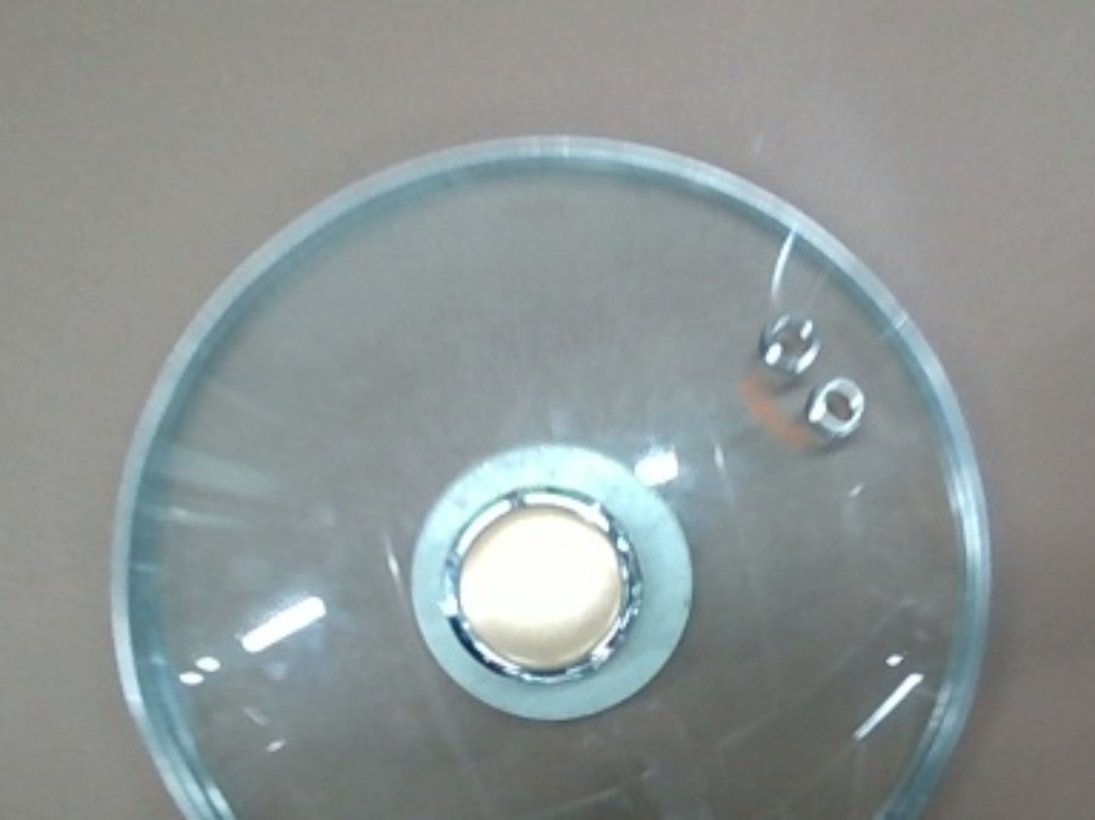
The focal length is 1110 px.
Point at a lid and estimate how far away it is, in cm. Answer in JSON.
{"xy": [553, 558], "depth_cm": 26.5}
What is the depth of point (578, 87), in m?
0.316
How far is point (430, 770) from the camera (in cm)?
31.1
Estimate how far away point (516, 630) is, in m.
0.264
